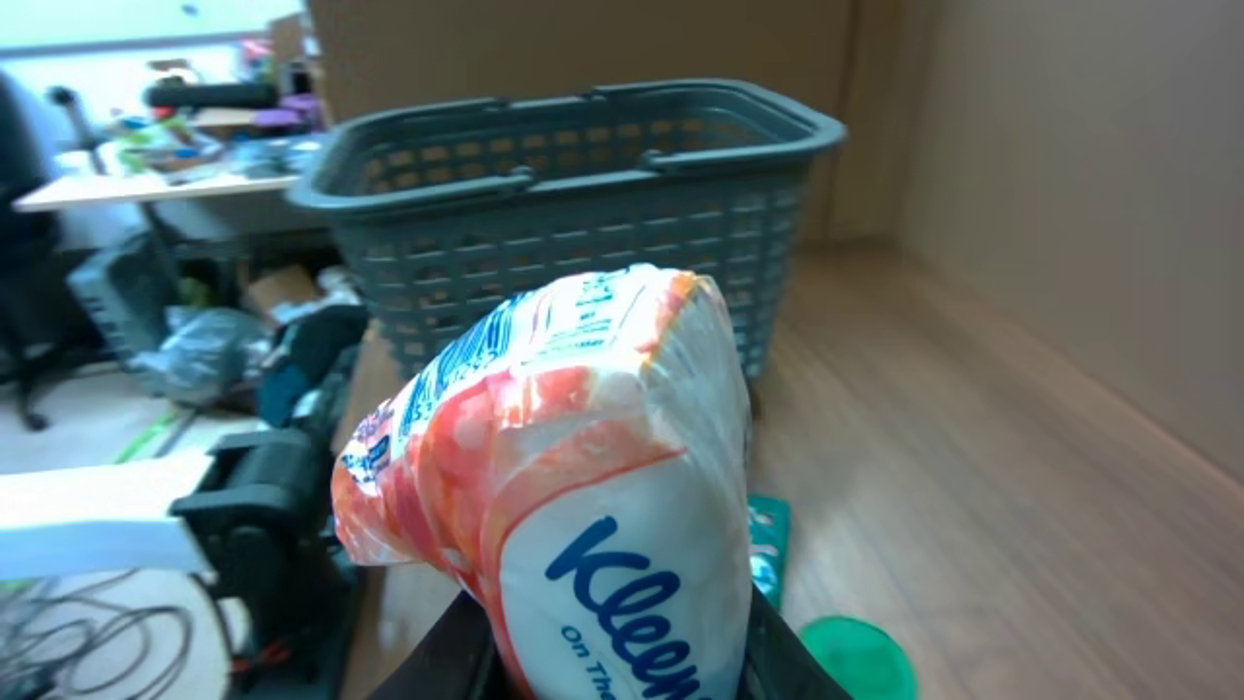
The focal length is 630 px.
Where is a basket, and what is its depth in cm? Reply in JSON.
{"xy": [486, 197], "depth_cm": 44.4}
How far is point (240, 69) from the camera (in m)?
2.190
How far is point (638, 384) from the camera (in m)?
0.058
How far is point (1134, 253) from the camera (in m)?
0.609
